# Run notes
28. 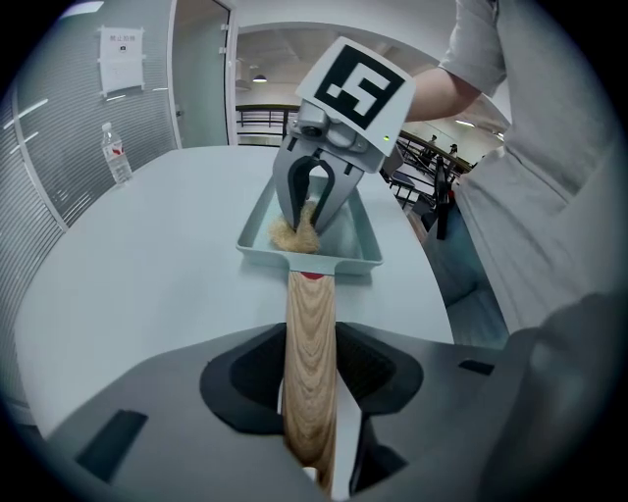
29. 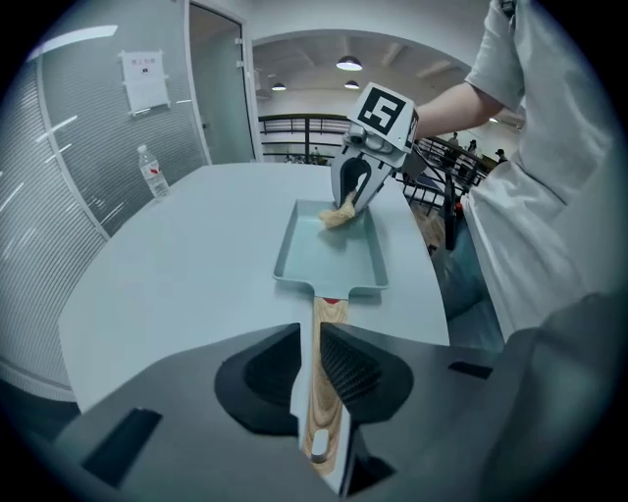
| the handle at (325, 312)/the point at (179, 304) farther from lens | The point at (179, 304) |
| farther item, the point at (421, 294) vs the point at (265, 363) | The point at (421, 294) |
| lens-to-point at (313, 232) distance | 283 mm |
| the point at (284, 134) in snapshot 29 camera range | 1911 mm |
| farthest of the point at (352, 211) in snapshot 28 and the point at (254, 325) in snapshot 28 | The point at (352, 211) in snapshot 28 |
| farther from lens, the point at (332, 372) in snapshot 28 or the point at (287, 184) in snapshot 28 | The point at (287, 184) in snapshot 28 |
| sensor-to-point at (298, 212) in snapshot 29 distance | 316 mm |
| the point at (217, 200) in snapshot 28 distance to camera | 249 mm |
